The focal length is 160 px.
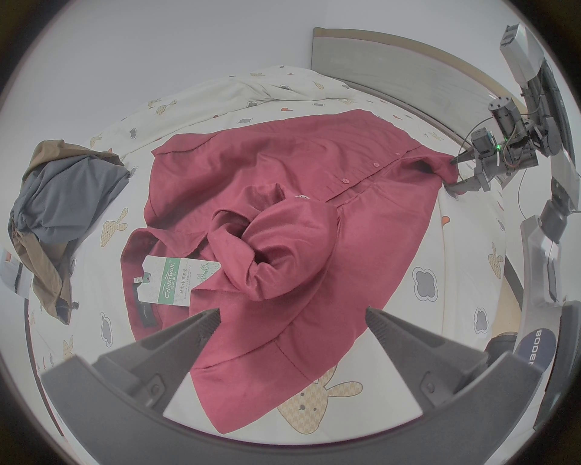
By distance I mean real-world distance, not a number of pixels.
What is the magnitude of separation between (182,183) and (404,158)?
426 mm

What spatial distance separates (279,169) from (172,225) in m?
0.179

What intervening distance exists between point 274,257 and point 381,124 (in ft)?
1.724

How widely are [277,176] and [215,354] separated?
0.235m

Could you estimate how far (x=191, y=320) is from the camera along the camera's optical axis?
6.9 centimetres

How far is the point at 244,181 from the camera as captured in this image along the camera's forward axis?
22.7 centimetres

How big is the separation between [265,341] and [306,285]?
0.205 ft

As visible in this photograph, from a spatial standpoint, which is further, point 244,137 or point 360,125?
point 360,125

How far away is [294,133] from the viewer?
299mm

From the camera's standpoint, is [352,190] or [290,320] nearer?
[290,320]

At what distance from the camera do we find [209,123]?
390mm

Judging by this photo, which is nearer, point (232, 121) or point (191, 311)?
point (191, 311)

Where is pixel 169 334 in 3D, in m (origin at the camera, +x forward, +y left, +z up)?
(0.052, 0.055, -0.046)

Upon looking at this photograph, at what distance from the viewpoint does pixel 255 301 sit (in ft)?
0.450

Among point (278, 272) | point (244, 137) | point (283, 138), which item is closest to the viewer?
point (278, 272)

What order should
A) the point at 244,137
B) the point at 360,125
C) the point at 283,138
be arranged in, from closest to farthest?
the point at 244,137 → the point at 283,138 → the point at 360,125

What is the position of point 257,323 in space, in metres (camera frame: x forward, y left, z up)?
(0.128, 0.030, -0.081)

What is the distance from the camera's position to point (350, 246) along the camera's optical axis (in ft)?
0.586

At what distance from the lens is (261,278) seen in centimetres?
10.3

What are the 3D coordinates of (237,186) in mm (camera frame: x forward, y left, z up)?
(224, 80, 70)

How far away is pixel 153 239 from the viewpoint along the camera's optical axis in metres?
0.170

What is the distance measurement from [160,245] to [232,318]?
5.60 inches

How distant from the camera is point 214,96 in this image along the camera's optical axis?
392mm
